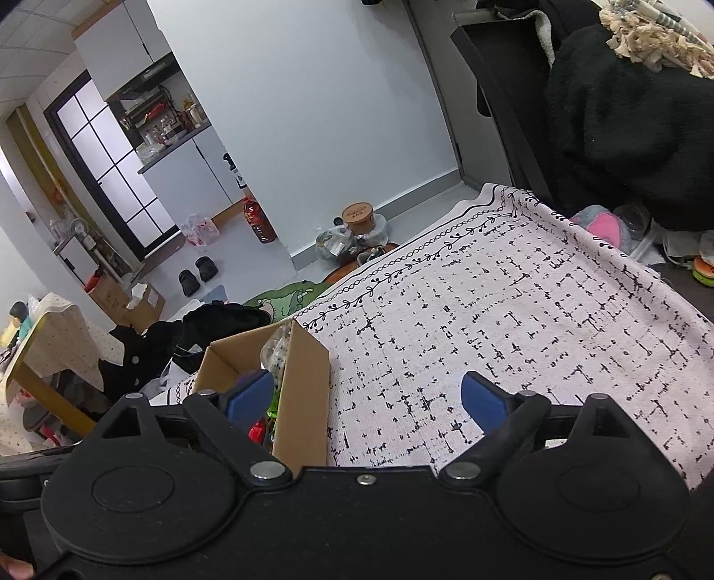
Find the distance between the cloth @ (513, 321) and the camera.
14.2 inches
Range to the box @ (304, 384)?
13.7 inches
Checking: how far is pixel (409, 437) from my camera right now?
12.9 inches
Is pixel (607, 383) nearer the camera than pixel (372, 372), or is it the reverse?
Pixel (607, 383)
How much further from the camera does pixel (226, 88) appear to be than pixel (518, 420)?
36.5 inches
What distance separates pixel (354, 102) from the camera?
47.3 inches
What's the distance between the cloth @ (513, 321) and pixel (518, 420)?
12.4 inches
